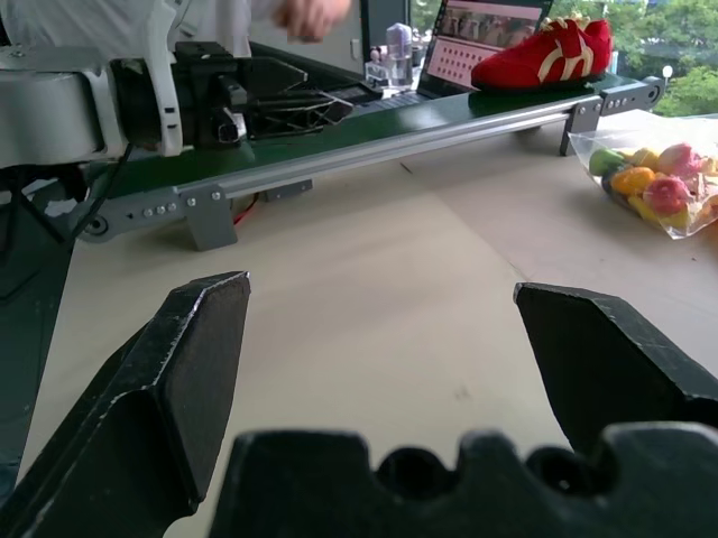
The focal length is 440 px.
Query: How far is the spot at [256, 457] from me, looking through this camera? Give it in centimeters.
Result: 4.6 cm
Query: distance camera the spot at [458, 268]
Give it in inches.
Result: 15.6 in
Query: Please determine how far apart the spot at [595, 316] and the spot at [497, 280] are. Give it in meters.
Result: 0.315 m
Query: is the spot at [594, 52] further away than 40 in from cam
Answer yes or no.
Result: no
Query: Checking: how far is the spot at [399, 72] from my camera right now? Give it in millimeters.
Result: 1077 mm
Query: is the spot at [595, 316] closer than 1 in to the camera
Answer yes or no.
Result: no
